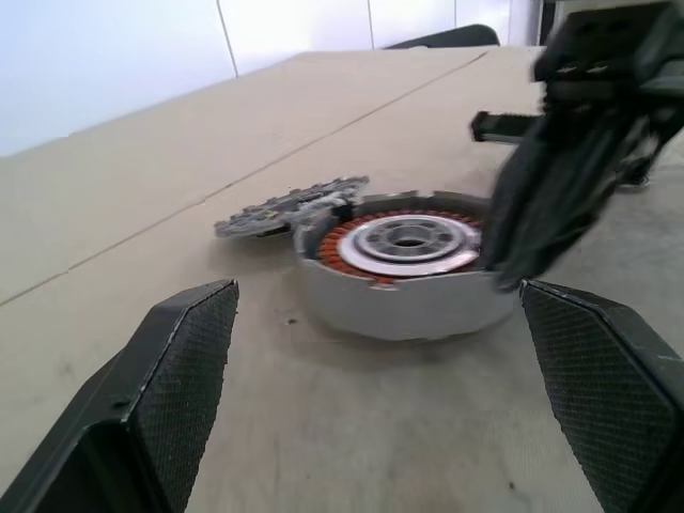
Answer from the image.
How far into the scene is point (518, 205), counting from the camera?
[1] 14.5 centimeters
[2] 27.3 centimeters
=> [1] 14.5 centimeters
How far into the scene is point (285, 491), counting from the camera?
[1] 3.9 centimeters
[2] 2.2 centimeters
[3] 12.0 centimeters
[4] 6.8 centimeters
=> [3] 12.0 centimeters
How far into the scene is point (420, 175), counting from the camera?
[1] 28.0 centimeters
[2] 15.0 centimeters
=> [1] 28.0 centimeters
